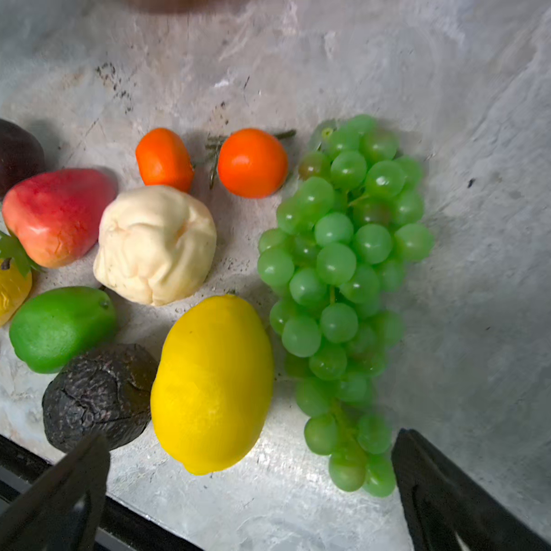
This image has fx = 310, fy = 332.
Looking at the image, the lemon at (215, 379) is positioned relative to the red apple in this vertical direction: down.
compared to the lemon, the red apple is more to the left in this shot.
